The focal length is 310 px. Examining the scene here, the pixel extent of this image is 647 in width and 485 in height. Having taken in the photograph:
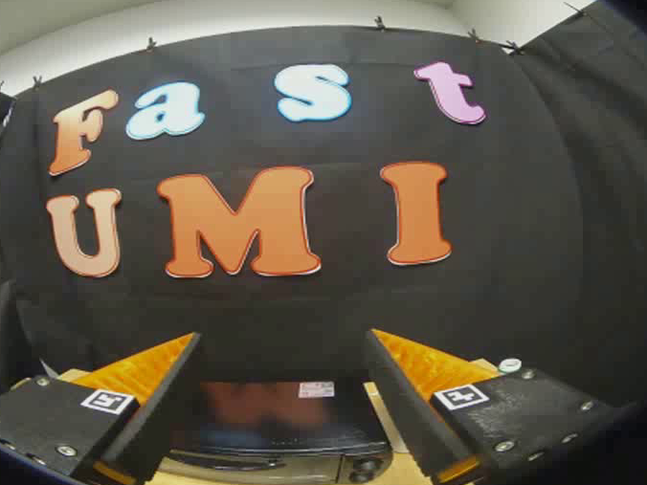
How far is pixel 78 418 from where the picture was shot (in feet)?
0.168

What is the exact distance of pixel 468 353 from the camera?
2.623 ft

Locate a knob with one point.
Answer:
(362, 475)

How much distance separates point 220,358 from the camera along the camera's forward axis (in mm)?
754

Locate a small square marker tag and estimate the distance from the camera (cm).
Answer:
(106, 402), 6.4 cm

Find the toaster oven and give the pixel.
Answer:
(277,436)

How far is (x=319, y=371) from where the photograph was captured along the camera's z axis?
76.9cm
